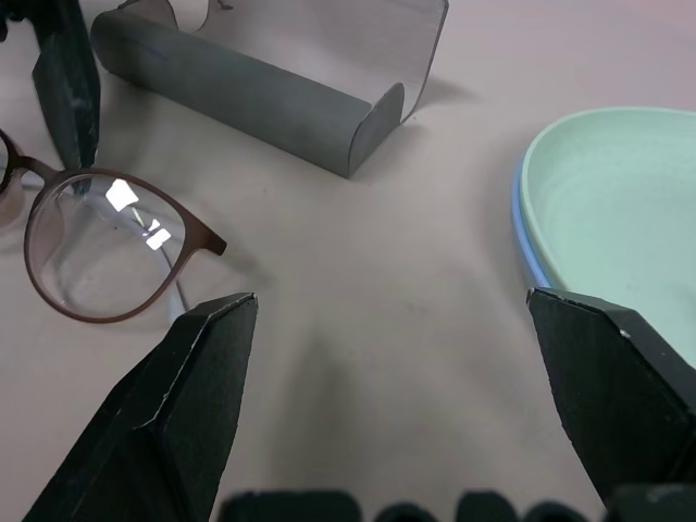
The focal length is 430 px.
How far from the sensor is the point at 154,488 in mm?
61

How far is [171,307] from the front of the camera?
0.148 meters

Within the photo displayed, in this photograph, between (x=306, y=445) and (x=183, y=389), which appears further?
(x=306, y=445)

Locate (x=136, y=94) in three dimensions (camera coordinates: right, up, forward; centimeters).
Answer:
(-10.3, 8.4, 21.4)

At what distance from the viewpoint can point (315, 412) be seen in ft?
0.432

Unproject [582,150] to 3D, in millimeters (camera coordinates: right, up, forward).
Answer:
(109, 50, 194)

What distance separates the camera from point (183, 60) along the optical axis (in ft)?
0.614

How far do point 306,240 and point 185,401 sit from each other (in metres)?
0.113

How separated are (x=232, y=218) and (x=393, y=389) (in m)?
0.093

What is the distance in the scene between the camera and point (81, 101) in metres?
0.157

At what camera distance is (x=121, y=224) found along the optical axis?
0.159m

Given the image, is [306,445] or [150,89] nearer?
[306,445]

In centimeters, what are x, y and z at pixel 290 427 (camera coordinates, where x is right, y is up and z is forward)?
(-1.5, -5.0, 12.7)

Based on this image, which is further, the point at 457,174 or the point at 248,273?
the point at 457,174

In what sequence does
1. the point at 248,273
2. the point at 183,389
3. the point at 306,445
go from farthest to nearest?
1. the point at 248,273
2. the point at 306,445
3. the point at 183,389

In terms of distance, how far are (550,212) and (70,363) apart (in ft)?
0.619

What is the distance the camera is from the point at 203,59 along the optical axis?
0.185 meters

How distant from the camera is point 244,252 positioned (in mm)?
165

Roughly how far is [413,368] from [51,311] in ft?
0.407

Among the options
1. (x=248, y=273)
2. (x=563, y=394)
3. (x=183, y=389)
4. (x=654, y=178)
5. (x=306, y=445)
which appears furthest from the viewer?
(x=654, y=178)

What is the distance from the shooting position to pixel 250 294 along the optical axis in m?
0.102

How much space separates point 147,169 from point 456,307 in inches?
5.59

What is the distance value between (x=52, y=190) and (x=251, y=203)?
0.072 metres
